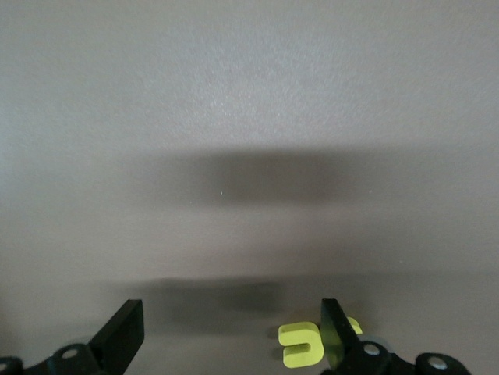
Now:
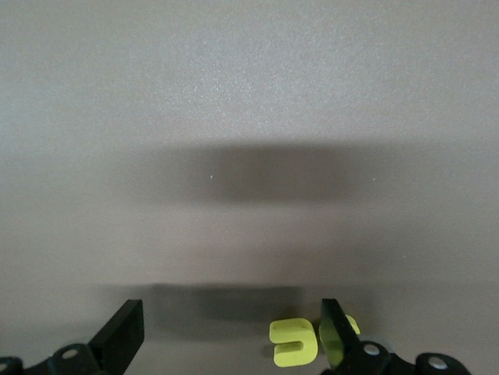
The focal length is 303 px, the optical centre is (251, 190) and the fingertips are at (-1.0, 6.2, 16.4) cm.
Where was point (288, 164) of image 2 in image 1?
[289, 169]
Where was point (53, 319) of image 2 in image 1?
[60, 317]
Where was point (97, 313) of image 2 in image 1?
[105, 310]
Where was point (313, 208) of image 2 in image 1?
[312, 209]
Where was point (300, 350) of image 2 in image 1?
[307, 351]
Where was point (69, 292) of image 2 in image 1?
[75, 291]
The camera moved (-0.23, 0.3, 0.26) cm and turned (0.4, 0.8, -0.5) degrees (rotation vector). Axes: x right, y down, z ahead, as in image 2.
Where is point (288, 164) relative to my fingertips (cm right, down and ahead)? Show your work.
In image 1: (289, 169)
Lens distortion: small
Without the rotation = (289, 169) rotated by (-0.4, -0.8, 0.5) degrees = (285, 171)
Disparity in y = 171 − 164 = 7 px, too small to triangulate
Depth ≈ 14.6 cm
Right of the camera = (x − centre x) × depth ÷ focal length = (288 − 251) × 14.6 ÷ 303 = 1.8 cm
Down from the camera = (y − centre y) × depth ÷ focal length = (164 − 190) × 14.6 ÷ 303 = -1.3 cm
From the fingertips = (right, down, depth) − fingertips = (1.8, -1.3, 14.6) − (-1.0, 6.2, 16.4) = (2.8, -7.5, -1.8) cm
Between the fingers? no
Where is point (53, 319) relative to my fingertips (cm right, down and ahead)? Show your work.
In image 1: (60, 317)
Lens distortion: small
Without the rotation = (60, 317) rotated by (-0.4, -0.8, 0.5) degrees = (52, 319)
Disparity in x = 52 − 53 = -1 px, too small to triangulate
Depth ≈ 17.3 cm
Right of the camera ≈ -11.5 cm
Down from the camera ≈ 7.4 cm
From the fingertips = (right, down, depth) − fingertips = (-11.5, 7.4, 17.3) − (-1.0, 6.2, 16.4) = (-10.5, 1.2, 0.9) cm
Between the fingers? no
